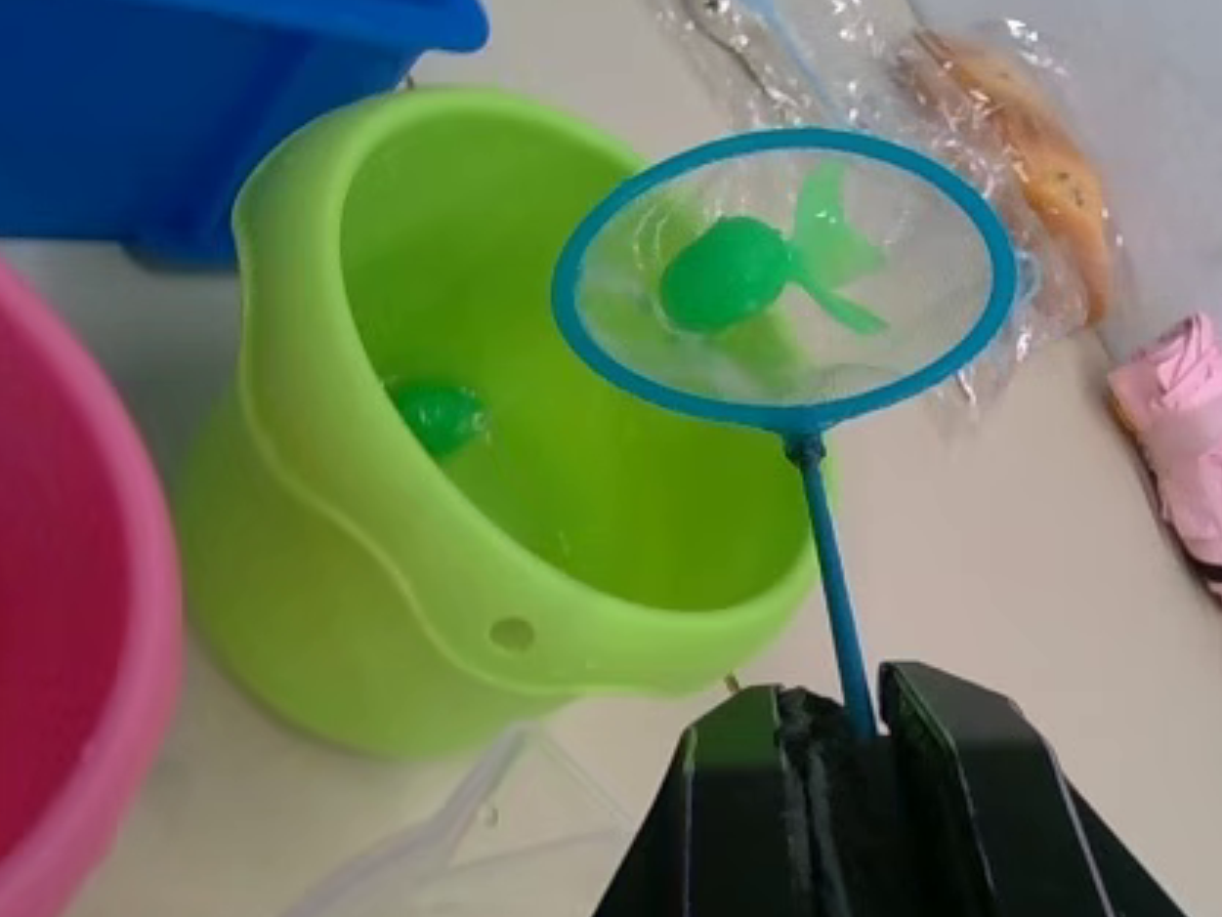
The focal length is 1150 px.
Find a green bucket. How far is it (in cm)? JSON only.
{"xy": [405, 599], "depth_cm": 18.0}
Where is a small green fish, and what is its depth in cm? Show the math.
Location: (737, 268)
Endpoints: (687, 247), (877, 247)
Size in pixels = 877 - 687 = 190 px
Actual size ~ 3.3 cm
Depth = focal length * actual size / size in pixels = 1150 * 3.3 / 190 = 20.0 cm
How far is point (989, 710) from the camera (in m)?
0.08
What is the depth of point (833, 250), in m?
0.20
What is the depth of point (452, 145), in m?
0.21
